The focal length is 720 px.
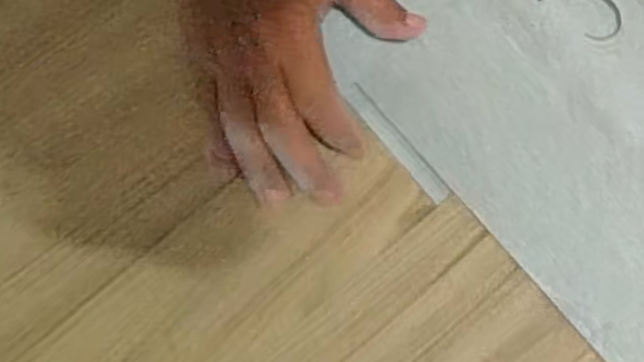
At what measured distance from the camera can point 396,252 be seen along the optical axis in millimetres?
380

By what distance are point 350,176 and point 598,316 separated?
0.146 metres

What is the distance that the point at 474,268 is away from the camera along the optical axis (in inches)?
14.58

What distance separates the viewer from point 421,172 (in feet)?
1.268

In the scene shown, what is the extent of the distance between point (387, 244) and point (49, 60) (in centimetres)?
21.7

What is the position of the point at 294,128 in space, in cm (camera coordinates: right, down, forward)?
(-1.3, -2.7, 36.9)

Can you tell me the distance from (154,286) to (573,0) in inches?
10.84

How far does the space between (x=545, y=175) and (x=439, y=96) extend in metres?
0.072

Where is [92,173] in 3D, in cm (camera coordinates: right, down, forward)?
(-12.1, -0.6, 41.4)

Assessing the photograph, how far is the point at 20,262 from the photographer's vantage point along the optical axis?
41.1 centimetres

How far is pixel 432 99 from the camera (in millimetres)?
392

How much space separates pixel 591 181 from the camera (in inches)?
14.50

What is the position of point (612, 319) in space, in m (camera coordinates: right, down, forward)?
(0.145, 0.070, 0.353)

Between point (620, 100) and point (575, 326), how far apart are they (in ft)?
0.401

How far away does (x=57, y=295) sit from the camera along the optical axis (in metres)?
0.404

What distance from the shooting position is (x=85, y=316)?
0.400m

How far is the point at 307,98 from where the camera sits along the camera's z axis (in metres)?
0.369

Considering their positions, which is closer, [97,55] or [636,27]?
[636,27]

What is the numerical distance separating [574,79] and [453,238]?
110 millimetres

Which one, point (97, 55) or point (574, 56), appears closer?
point (574, 56)
